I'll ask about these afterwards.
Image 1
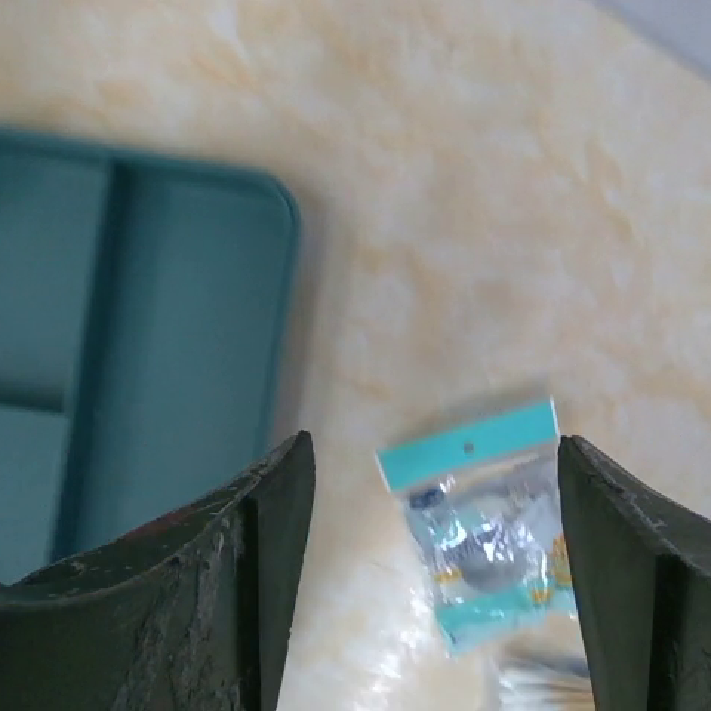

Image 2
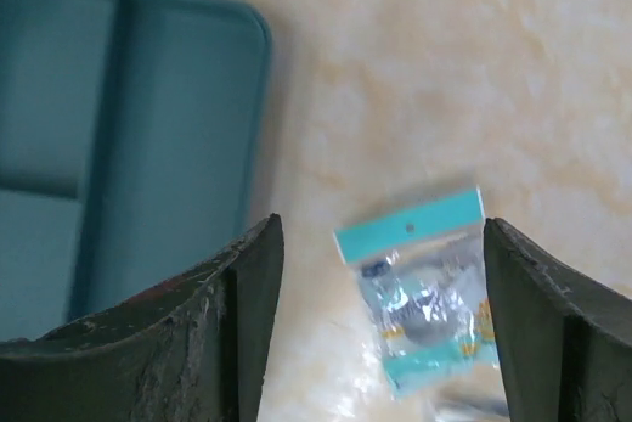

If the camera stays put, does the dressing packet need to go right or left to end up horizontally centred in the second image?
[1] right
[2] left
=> [2]
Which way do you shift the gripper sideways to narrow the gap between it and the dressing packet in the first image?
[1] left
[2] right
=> [2]
